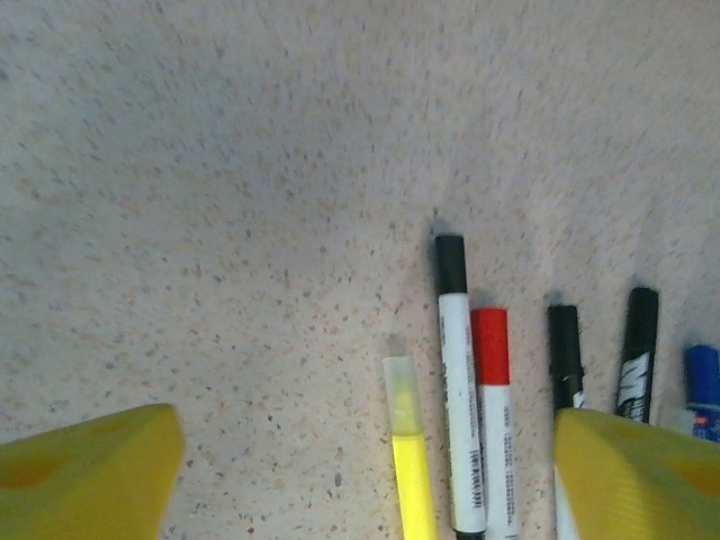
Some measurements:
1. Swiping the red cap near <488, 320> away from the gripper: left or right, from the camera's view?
right
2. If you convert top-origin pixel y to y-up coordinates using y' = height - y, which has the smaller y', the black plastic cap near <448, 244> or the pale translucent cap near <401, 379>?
the pale translucent cap
